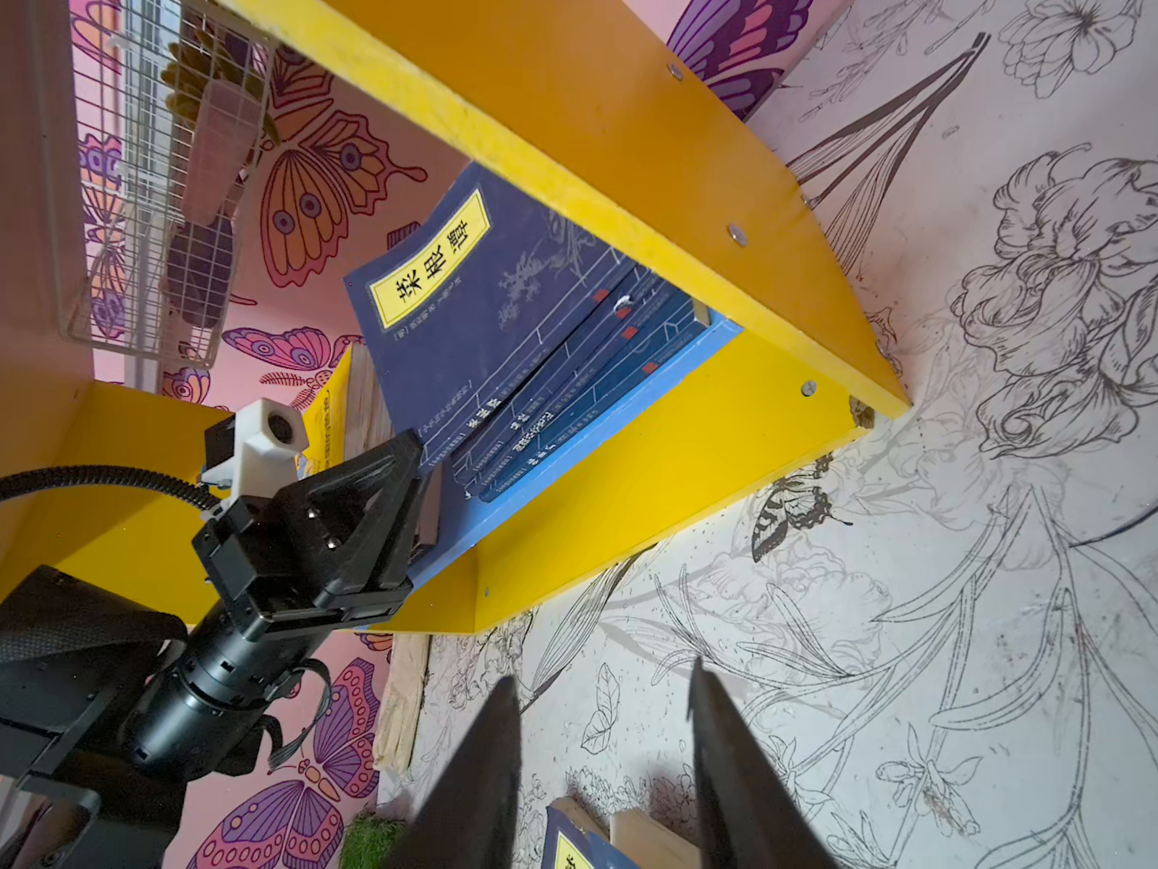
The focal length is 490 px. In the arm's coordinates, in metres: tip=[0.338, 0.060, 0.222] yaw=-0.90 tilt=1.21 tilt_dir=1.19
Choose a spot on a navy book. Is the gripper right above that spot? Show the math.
Navy book: pixel (478, 294)
Where the gripper would land: (991, 694)
Gap right in the image ≈ -0.111 m
Gap up in the image ≈ 0.177 m
Image right, in the arm's axes = (cos(yaw), sin(yaw)) = (cos(-0.90), sin(-0.90)) = (0.622, -0.783)
Image up, in the arm's axes = (-sin(yaw), cos(yaw)) = (0.783, 0.622)
Move = gap right * image right + gap up * image up = -0.111 * (0.622, -0.783) + 0.177 * (0.783, 0.622) = (0.070, 0.197) m
Target = tip + move = (0.338, 0.060) + (0.070, 0.197) = (0.408, 0.257) m
Length of the move = sqrt(0.070^2 + 0.197^2) = 0.209 m
Lined up (within 0.02 m)? 0.209 >= 0.02, so no
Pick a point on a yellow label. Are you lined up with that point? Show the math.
Yellow label: pixel (400, 291)
Where the gripper would land: (991, 694)
Gap right in the image ≈ -0.166 m
Gap up in the image ≈ 0.202 m
Image right, in the arm's axes = (cos(yaw), sin(yaw)) = (cos(-0.90), sin(-0.90)) = (0.622, -0.783)
Image up, in the arm's axes = (-sin(yaw), cos(yaw)) = (0.783, 0.622)
Move = gap right * image right + gap up * image up = -0.166 * (0.622, -0.783) + 0.202 * (0.783, 0.622) = (0.055, 0.256) m
Target = tip + move = (0.338, 0.060) + (0.055, 0.256) = (0.393, 0.316) m
Length of the move = sqrt(0.055^2 + 0.256^2) = 0.262 m
Lined up (within 0.02 m)? 0.262 >= 0.02, so no
